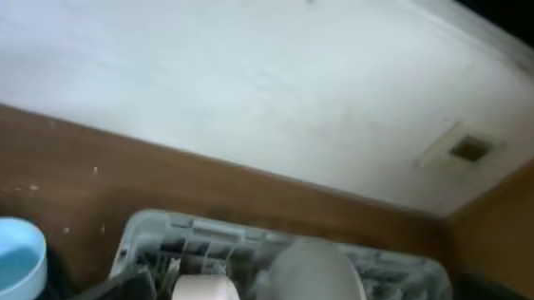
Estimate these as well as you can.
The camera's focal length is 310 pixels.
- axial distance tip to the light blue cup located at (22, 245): 187 millimeters
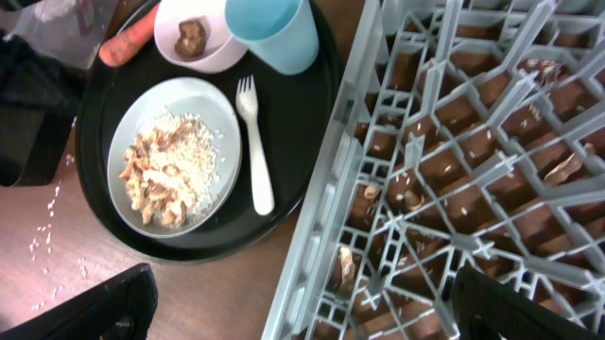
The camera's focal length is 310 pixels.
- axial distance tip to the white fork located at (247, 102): 268 millimeters
